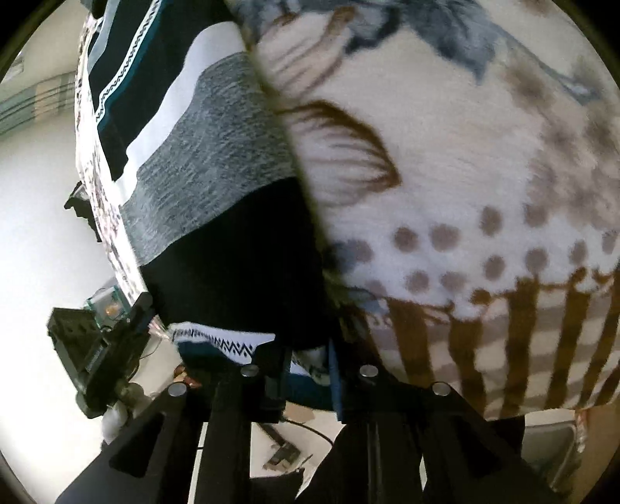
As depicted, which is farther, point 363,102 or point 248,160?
point 248,160

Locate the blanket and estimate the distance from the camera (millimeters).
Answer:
[465, 154], 61 millimeters

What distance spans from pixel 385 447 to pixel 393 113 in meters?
0.101

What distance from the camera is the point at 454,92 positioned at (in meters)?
0.051

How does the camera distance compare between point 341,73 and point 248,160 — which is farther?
point 248,160

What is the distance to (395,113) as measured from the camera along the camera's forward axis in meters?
0.068

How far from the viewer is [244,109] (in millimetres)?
99

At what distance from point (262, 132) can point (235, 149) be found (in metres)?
0.018

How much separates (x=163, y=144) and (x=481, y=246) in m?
0.210

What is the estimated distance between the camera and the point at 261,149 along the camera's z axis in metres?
0.106

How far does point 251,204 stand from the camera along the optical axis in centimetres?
11.6

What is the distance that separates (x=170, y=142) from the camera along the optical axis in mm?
138

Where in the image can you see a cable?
(312, 430)

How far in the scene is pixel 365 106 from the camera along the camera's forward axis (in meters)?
0.072

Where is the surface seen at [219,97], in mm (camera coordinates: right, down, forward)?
(-52, -89, 103)

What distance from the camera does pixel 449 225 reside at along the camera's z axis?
3.09 inches

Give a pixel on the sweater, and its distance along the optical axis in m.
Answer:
(217, 154), 0.115 m

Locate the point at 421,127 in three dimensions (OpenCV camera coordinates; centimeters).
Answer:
(3.5, -4.4, 6.6)

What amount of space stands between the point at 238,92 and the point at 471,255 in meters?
0.130

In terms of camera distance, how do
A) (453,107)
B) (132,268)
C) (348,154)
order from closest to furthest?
(453,107) → (348,154) → (132,268)
